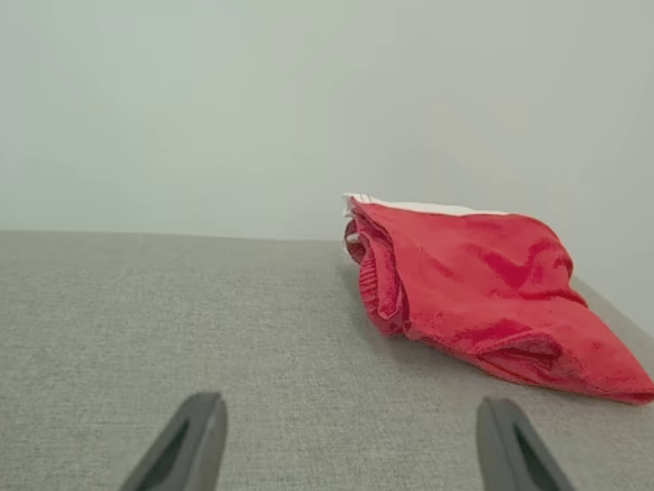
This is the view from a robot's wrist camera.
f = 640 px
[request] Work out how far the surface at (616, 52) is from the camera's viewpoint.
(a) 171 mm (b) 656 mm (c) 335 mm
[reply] b
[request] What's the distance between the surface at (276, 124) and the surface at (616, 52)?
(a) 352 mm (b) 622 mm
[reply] a
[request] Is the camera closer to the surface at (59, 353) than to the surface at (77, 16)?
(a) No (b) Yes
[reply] b
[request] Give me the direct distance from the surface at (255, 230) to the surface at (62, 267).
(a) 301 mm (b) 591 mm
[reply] a
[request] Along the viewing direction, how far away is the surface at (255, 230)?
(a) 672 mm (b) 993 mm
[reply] a
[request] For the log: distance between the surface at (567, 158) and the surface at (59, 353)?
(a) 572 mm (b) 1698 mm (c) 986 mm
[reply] a
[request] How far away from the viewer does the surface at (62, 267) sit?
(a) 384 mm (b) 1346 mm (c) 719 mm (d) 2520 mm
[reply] a
